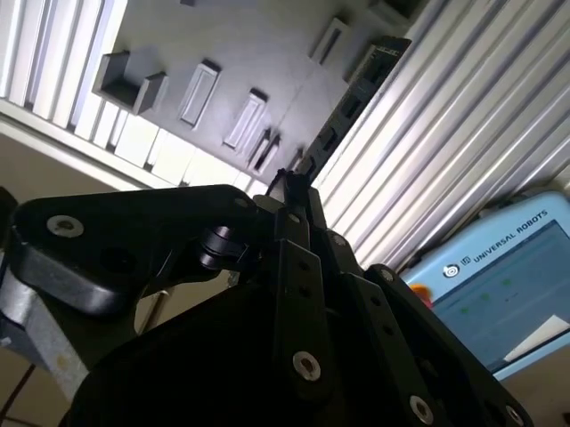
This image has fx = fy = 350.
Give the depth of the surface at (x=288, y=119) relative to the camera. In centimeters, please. 32.4 centimeters
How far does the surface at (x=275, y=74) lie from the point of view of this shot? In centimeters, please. 30.6 centimeters
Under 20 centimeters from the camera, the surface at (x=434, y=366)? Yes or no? yes
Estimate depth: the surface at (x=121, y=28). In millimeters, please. 293 millimeters
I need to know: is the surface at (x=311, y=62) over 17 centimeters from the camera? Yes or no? yes
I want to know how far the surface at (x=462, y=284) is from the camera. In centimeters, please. 37.6 centimeters
